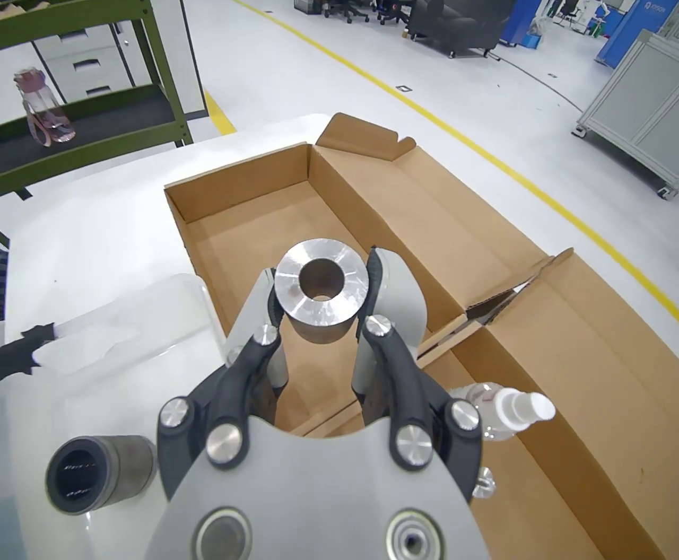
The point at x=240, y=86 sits 74.6 in from the camera.
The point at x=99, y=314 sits 7.8 in from the camera.
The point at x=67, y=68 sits 46.6 in from the camera.
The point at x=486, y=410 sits 6.5 in from the camera.
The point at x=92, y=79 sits 50.3 in from the camera.
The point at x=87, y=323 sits 7.8 in from the camera.
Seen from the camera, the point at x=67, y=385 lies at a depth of 9.4 in.
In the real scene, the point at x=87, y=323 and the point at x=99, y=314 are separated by 0.5 in, point to point.
